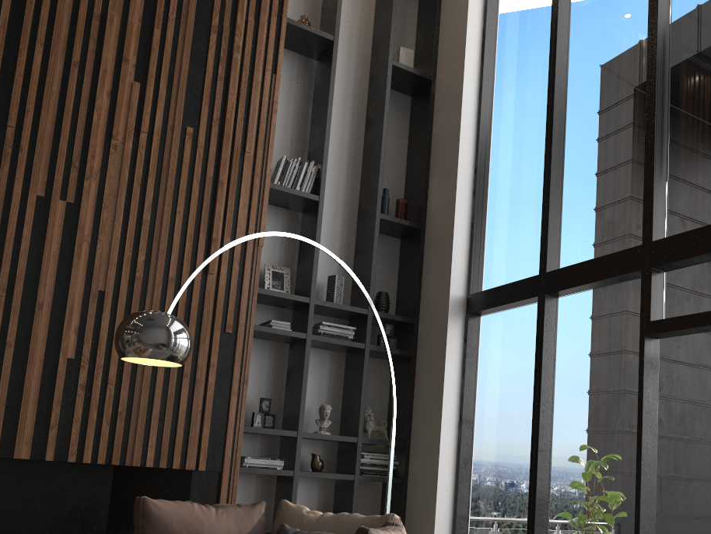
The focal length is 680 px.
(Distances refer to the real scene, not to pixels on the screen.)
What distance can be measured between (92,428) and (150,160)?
1.80 m

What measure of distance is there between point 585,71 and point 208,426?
3.55 metres

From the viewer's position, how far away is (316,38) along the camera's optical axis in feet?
19.2

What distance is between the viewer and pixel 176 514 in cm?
331

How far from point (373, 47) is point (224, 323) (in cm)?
305

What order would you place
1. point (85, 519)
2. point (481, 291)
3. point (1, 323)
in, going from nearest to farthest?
point (1, 323) → point (85, 519) → point (481, 291)

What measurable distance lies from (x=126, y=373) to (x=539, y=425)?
2.70m

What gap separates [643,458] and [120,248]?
345 centimetres

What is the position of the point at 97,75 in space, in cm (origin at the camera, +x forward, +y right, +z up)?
(472, -168, 123)

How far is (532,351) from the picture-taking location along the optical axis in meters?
4.74

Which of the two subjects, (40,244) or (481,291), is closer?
(40,244)

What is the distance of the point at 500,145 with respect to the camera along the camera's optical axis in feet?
18.5

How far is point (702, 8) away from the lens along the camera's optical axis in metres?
4.16

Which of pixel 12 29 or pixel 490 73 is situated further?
pixel 490 73

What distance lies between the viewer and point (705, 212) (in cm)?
377

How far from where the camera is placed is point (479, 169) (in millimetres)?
5695

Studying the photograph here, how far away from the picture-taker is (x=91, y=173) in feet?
14.8

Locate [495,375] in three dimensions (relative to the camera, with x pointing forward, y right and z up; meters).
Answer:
(5.04, 1.06, -0.81)

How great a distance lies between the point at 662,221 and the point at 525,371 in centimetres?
138

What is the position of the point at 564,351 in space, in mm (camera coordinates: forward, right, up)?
(4467, 1389, -557)

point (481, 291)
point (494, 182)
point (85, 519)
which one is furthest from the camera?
point (494, 182)

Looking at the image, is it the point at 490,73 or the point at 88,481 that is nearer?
the point at 88,481

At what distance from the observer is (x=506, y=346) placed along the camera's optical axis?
5006mm
